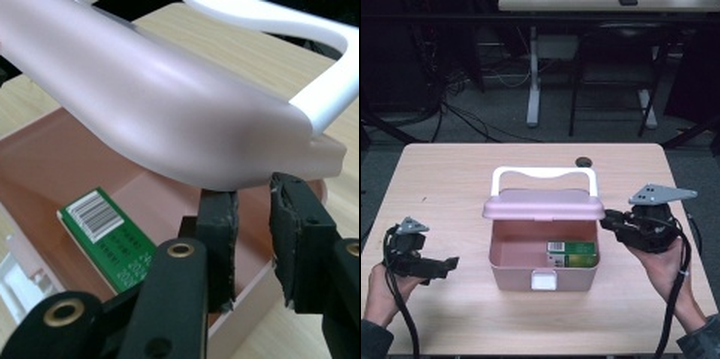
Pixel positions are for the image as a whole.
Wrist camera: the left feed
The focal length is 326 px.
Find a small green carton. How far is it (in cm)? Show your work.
Pixel: (108, 240)
Opposite edges: (87, 255), (131, 221)
Span in the image = sqrt((131 - 87)^2 + (255 - 221)^2) = 56 px
Physical span ≈ 2.8 cm
Depth = focal length * physical span / span in the image = 326 * 2.8 / 56 = 16.3 cm
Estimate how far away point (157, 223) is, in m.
0.338
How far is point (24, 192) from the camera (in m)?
0.277
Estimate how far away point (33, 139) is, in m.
0.267
